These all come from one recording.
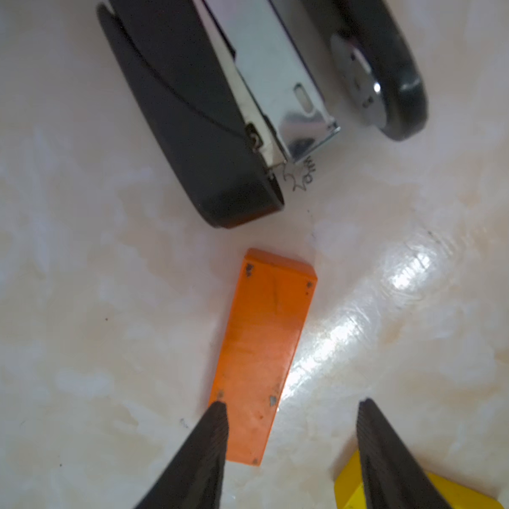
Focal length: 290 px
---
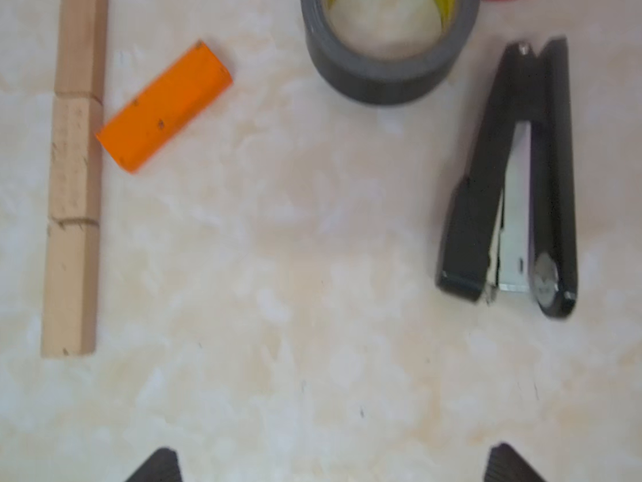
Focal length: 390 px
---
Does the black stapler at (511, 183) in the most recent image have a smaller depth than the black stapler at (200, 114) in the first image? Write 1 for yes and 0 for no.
0
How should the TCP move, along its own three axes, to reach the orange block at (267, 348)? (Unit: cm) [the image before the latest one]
left: 0.9, up: 0.7, forward: 2.3
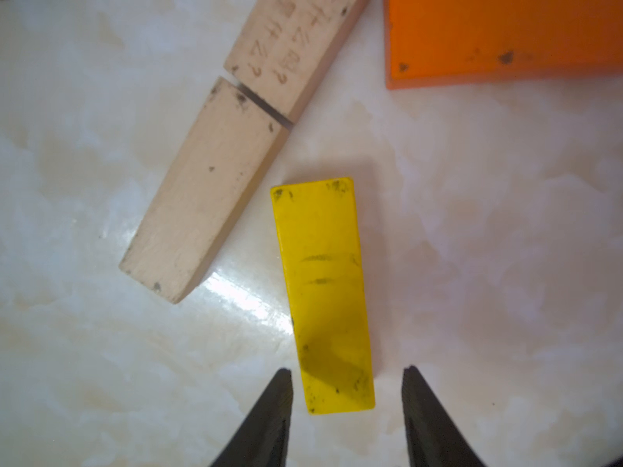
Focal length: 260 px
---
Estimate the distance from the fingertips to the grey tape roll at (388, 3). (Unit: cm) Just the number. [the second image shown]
27.0
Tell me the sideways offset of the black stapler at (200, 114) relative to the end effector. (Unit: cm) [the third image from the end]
left: 2.5
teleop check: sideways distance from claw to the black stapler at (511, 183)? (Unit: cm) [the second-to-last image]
right: 10.5
